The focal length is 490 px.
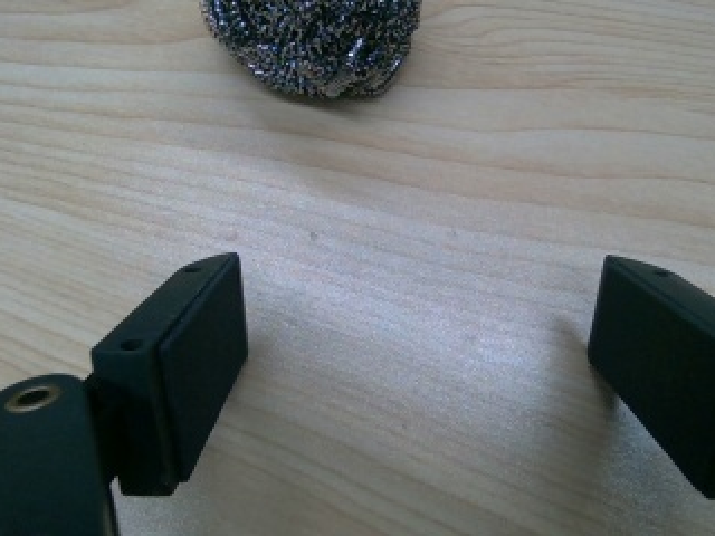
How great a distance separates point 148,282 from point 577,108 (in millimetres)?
124

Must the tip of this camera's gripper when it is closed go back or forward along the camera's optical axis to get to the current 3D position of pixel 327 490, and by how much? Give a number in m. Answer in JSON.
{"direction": "back", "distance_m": 0.019}

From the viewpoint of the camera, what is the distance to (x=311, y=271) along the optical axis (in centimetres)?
11.4

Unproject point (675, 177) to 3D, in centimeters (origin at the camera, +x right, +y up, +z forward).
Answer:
(8.4, 2.4, 12.4)

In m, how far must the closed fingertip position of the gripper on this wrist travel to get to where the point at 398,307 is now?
0.006

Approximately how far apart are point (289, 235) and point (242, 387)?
37mm

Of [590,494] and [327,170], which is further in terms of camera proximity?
[327,170]

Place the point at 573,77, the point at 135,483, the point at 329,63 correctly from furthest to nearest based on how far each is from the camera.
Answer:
the point at 573,77, the point at 329,63, the point at 135,483

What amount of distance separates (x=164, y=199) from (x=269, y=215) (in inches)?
1.08

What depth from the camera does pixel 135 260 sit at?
117 mm

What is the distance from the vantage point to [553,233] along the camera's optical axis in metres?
0.117

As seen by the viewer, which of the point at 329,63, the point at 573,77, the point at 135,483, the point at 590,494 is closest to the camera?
the point at 135,483

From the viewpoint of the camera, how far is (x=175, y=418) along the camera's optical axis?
0.065 metres

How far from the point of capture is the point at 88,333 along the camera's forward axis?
0.360ft

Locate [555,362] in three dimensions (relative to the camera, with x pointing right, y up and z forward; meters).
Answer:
(0.042, -0.020, 0.102)

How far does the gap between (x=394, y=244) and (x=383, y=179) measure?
0.064ft

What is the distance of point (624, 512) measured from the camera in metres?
0.089

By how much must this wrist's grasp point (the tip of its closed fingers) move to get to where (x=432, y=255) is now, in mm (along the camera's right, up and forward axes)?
(4, 9, 3)

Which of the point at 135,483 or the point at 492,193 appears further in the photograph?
the point at 492,193

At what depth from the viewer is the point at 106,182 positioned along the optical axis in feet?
0.421

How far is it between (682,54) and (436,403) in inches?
5.29

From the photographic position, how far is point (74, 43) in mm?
153

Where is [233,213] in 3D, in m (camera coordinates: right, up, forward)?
(-0.031, 0.014, 0.122)

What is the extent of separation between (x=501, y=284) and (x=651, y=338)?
40mm

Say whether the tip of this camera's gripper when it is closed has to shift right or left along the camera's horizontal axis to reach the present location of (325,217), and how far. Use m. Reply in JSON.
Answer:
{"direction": "left", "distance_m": 0.022}

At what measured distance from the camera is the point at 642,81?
0.140 metres

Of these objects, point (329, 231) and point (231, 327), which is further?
point (329, 231)
